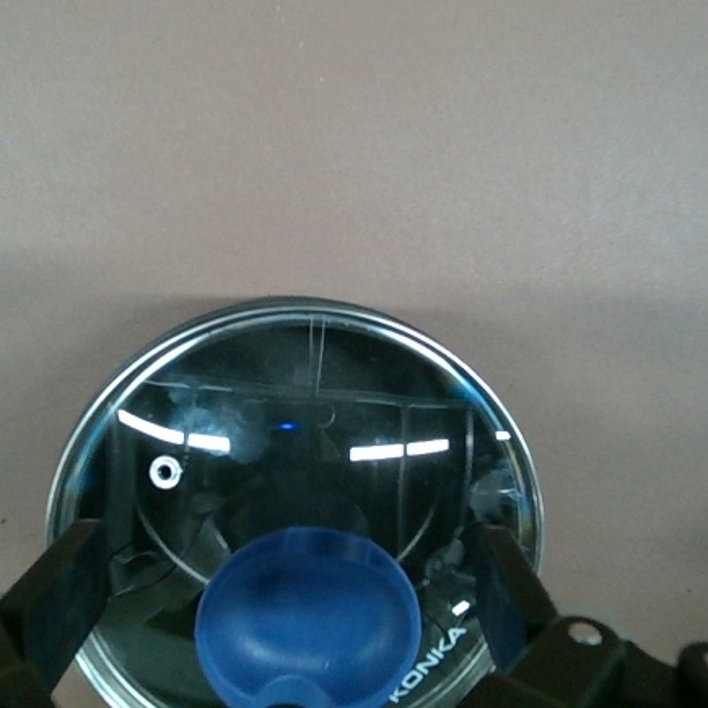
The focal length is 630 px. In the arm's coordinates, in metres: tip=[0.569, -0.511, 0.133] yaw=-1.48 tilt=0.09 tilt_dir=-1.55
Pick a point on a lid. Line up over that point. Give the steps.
Lid: pixel (279, 414)
Spot straight below the gripper: (292, 553)
Error right in the picture ~ -0.002 m
Error up in the picture ~ 0.024 m
Picture right, in the arm's axes = (cos(yaw), sin(yaw)) = (cos(-1.48), sin(-1.48)) = (0.091, -0.996)
Picture up, in the arm's axes = (-sin(yaw), cos(yaw)) = (0.996, 0.091)
Move = error right * picture right + error up * picture up = -0.002 * (0.091, -0.996) + 0.024 * (0.996, 0.091) = (0.024, 0.004) m
Goal = tip + move = (0.569, -0.511) + (0.024, 0.004) = (0.593, -0.507) m
Length of the move = sqrt(0.024**2 + 0.004**2) = 0.024 m
Lined up before the move (within 0.02 m)? 0.024 >= 0.02, so no
